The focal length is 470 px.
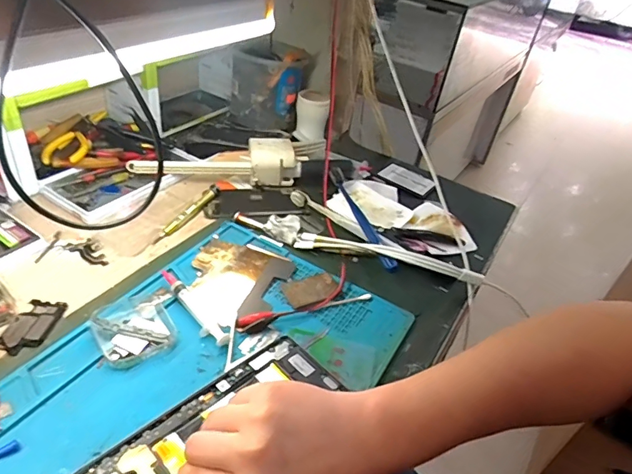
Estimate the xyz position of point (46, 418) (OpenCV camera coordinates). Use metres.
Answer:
(-0.206, 0.139, 0.352)

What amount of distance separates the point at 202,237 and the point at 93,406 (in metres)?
0.229

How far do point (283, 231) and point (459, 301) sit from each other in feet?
0.716

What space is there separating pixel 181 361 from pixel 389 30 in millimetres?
1264

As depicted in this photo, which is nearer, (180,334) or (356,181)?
(180,334)

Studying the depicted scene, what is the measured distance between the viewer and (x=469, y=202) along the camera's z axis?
0.760 m

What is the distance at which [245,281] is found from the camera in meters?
0.493

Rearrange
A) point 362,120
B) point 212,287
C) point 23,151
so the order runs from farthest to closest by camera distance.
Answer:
point 362,120, point 23,151, point 212,287

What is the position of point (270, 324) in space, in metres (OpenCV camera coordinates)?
(-0.045, 0.086, 0.458)

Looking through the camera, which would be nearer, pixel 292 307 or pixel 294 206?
pixel 292 307

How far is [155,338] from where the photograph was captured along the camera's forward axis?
418mm

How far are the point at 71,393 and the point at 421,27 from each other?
128.4 centimetres

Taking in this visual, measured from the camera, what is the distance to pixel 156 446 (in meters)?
0.343

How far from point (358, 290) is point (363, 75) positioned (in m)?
0.333

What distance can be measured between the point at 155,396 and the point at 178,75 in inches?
25.98

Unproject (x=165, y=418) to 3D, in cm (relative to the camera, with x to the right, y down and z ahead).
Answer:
(-11.7, 14.1, 36.1)

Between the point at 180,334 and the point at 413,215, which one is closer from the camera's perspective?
the point at 180,334

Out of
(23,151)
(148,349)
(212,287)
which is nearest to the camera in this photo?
(148,349)

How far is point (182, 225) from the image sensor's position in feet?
1.847

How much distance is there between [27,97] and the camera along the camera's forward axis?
0.505 meters

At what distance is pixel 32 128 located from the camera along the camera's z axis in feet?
2.095

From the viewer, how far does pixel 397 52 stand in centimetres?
140.7

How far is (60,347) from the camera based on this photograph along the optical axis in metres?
0.397
